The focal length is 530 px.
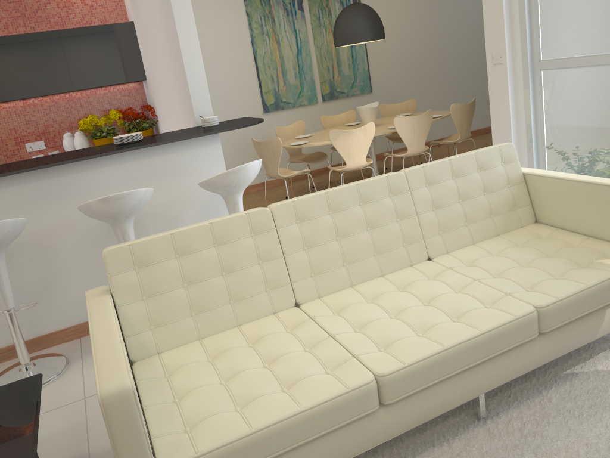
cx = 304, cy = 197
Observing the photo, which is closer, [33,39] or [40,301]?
[40,301]

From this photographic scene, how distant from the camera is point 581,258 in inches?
101

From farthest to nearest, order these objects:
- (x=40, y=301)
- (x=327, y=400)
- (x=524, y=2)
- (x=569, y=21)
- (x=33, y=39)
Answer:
(x=33, y=39) > (x=524, y=2) > (x=569, y=21) > (x=40, y=301) > (x=327, y=400)

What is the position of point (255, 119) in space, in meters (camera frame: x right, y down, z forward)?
(-0.38, -0.61, 4.09)

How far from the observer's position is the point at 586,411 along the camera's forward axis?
7.09 feet

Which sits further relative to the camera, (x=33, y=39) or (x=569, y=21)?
(x=33, y=39)

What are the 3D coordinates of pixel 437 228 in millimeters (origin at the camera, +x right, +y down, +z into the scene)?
(721, 168, 2867)

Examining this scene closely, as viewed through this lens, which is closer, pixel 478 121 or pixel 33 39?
pixel 33 39

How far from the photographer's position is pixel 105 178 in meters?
3.55

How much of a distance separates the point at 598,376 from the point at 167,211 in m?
2.77

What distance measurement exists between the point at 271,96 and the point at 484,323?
5.52 meters

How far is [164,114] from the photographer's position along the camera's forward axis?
567 centimetres

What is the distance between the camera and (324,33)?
7353mm

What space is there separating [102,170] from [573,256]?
2.87 metres

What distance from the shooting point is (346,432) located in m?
1.88

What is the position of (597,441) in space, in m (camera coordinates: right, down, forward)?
(1.11, 0.92, 2.00)

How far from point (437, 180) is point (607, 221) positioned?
0.87 metres

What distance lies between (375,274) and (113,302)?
1264 millimetres

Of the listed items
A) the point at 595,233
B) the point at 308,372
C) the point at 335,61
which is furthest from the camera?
the point at 335,61

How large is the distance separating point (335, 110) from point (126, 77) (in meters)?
2.94

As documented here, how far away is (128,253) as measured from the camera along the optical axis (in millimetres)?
2293

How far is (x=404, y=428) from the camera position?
199cm

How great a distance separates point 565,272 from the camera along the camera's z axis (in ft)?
8.09
